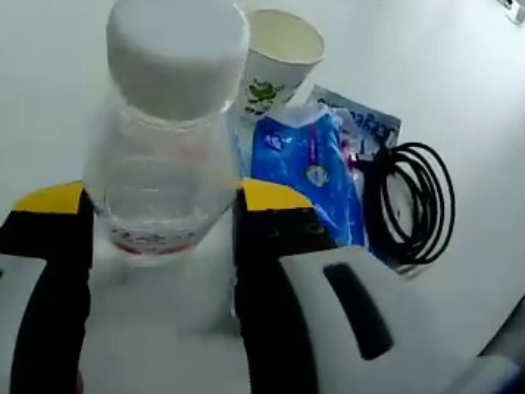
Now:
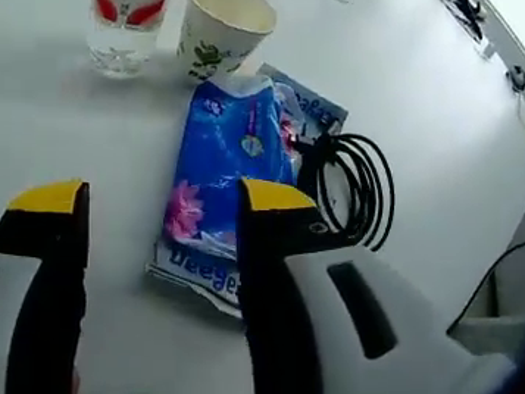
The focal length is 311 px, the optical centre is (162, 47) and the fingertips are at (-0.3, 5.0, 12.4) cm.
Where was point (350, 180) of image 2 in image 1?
[411, 187]
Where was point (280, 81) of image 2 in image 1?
[335, 105]
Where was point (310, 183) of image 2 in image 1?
[375, 200]
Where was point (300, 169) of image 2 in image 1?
[364, 188]
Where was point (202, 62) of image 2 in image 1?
[257, 98]
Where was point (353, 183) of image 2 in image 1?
[414, 189]
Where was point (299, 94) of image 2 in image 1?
[353, 112]
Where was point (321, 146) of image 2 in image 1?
[380, 160]
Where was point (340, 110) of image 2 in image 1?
[393, 119]
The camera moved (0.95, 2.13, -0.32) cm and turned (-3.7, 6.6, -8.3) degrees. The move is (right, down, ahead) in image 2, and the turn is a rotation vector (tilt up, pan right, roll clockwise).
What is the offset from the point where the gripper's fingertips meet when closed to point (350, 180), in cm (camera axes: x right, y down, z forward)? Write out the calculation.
Same point in image 1: (411, 187)
Lens distortion: too large to triangulate
Estimated depth ≈ 22.2 cm
Right of the camera ≈ 16.9 cm
Down from the camera ≈ 11.9 cm
Offset = (right, down, depth) − fingertips = (16.9, 11.9, 22.2) − (-0.3, 5.0, 12.4) = (17.2, 6.9, 9.8) cm
Between the fingers? no
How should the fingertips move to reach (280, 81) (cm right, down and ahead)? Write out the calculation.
Same point in image 1: (335, 105)
Lens distortion: too large to triangulate
Estimated depth ≈ 26.8 cm
Right of the camera ≈ 10.7 cm
Down from the camera ≈ 3.2 cm
Offset = (right, down, depth) − fingertips = (10.7, 3.2, 26.8) − (-0.3, 5.0, 12.4) = (11.0, -1.8, 14.4) cm
Between the fingers? no
